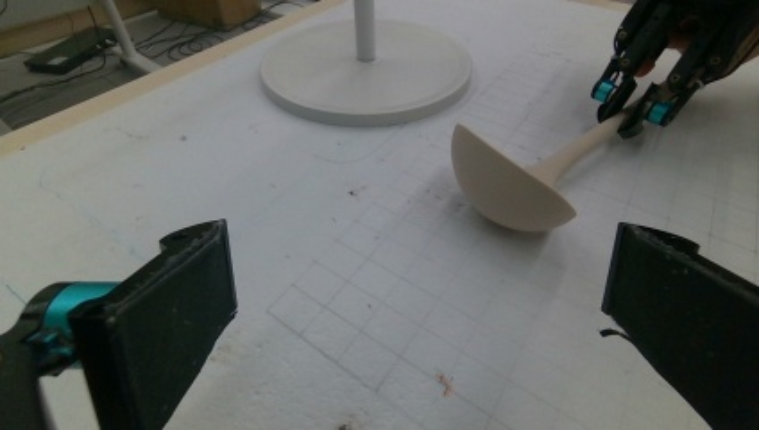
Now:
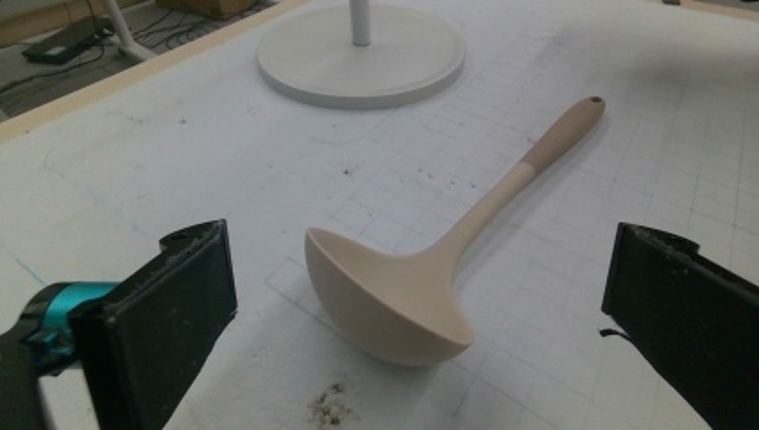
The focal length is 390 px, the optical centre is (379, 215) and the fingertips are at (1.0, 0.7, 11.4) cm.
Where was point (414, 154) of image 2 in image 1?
[421, 175]
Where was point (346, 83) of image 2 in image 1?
[351, 99]
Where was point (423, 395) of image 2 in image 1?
out of view
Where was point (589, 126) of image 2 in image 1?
[601, 146]
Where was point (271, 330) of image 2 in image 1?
[273, 364]
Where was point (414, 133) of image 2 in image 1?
[421, 152]
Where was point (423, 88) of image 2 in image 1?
[429, 105]
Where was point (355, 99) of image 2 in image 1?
[360, 116]
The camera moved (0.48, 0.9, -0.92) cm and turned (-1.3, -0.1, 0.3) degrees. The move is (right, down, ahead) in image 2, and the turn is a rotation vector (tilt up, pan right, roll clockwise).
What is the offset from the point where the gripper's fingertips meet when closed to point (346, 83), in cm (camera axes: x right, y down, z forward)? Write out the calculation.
In image 1: (351, 99)
Lens distortion: small
Corrected for the turn = (351, 99) rotated by (1.3, 0.1, -0.3) degrees = (351, 89)
Disparity in y = 89 − 83 = 6 px, too small to triangulate
Depth ≈ 33.9 cm
Right of the camera = (x − centre x) × depth ÷ focal length = (346 − 379) × 33.9 ÷ 390 = -2.9 cm
Down from the camera = (y − centre y) × depth ÷ focal length = (83 − 215) × 33.9 ÷ 390 = -11.5 cm
From the fingertips = (right, down, depth) − fingertips = (-2.9, -11.5, 33.9) − (1.0, 0.7, 11.4) = (-3.9, -12.2, 22.5) cm
Would the fingertips close on that exact spot? no
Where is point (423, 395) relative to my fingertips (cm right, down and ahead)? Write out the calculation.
In image 1: out of view, so can't triangulate
Depth ≈ 17.3 cm
Right of the camera = (x − centre x) × depth ÷ focal length = (423 − 379) × 17.3 ÷ 390 = 2.0 cm
Down from the camera = (y − centre y) × depth ÷ focal length = (395 − 215) × 17.3 ÷ 390 = 8.0 cm
From the fingertips = (right, down, depth) − fingertips = (2.0, 8.0, 17.3) − (1.0, 0.7, 11.4) = (1.0, 7.3, 5.9) cm
Would the fingertips close on that exact spot? no
